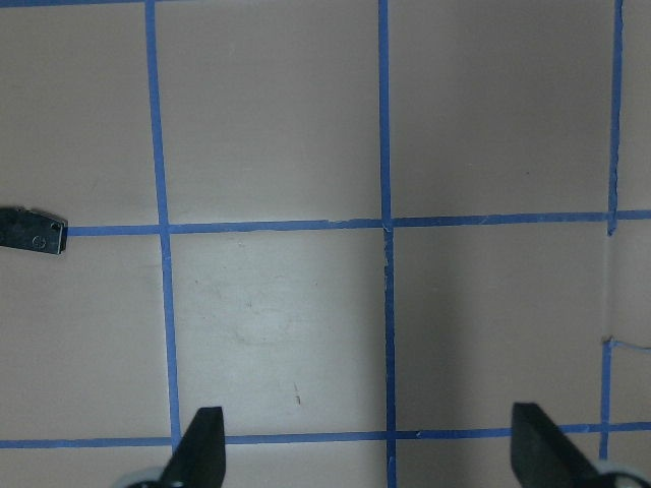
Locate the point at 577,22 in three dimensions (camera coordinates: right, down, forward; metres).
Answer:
(0.260, -0.233, 0.490)

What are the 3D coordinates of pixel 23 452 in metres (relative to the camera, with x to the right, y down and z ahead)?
(-0.346, 0.236, 0.533)

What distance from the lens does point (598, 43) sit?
1.614 feet

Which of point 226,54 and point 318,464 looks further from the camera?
point 318,464

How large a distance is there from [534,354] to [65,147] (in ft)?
1.826

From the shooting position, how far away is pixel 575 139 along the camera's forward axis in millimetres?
502

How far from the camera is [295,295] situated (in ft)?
1.697

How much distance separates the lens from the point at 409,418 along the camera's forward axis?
1.743 feet

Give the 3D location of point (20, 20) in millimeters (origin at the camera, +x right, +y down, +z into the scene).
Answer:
(-320, -234, 487)

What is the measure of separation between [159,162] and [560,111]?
1.410 feet

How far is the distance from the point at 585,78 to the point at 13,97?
602 millimetres

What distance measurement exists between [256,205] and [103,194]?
0.165 meters

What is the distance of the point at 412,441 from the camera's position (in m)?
0.534

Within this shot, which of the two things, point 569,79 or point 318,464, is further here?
point 318,464

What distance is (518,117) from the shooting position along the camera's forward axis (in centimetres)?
49.9

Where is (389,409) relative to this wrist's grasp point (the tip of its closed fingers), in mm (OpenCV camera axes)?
(56, 126, 370)

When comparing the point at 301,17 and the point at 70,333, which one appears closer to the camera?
the point at 301,17

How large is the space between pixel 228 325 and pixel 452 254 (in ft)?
0.844

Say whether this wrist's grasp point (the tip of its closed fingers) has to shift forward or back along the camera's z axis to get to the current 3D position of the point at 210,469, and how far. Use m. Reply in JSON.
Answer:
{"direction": "back", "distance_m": 0.031}

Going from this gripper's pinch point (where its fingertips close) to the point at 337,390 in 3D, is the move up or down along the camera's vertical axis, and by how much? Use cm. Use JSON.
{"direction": "down", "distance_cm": 10.5}

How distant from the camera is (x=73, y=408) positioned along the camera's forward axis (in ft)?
1.732

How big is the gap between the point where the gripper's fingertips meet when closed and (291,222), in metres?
0.363

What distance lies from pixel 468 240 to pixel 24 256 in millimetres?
482

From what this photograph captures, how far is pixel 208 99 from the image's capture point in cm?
49.6

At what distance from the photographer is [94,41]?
48.9 centimetres
